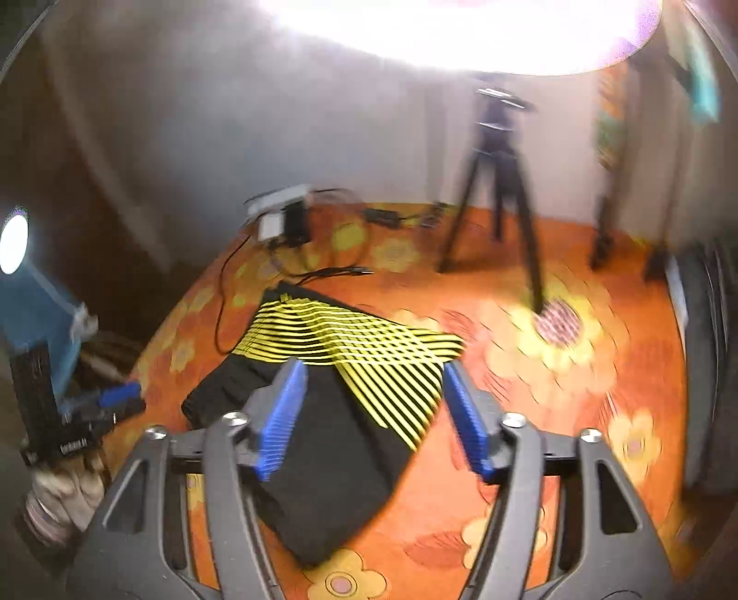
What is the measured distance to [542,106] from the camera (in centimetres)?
21.4

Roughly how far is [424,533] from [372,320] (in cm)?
20.5

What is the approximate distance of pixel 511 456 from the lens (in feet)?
0.20

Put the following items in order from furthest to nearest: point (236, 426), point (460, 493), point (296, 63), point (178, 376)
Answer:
point (178, 376)
point (296, 63)
point (460, 493)
point (236, 426)

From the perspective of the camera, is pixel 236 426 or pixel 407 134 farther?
pixel 407 134

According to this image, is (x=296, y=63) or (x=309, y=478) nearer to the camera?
(x=309, y=478)

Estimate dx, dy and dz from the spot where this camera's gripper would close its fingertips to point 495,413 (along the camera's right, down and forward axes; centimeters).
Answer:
(4.0, 0.2, -5.1)

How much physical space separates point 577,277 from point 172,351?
603 millimetres

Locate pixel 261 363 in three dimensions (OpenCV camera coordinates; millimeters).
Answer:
(-114, 75, 285)

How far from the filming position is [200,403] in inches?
9.68

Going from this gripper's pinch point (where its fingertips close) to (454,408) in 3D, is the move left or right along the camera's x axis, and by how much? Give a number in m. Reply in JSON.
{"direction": "right", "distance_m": 0.031}

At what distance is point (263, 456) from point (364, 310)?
0.23 m

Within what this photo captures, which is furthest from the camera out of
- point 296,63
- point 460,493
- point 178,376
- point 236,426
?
point 178,376

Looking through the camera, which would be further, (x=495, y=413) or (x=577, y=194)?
(x=577, y=194)

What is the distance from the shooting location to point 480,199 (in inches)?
14.81

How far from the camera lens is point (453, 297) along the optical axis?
0.992 ft

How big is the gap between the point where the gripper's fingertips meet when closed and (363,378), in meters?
0.12

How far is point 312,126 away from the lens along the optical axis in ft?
1.13

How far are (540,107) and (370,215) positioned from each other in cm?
30.2

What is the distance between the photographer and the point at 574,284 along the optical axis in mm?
257

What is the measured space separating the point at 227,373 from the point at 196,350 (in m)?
0.14

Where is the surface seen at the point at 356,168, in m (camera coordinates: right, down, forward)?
(-0.016, -0.186, 0.393)

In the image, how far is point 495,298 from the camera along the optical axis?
0.930 feet

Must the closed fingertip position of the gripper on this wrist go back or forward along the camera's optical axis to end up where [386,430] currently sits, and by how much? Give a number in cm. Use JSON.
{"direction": "forward", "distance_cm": 7.9}

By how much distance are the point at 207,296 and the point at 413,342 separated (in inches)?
15.45

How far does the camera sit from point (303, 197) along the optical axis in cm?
45.3

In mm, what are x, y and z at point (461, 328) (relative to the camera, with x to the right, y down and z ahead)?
(95, 35, 274)
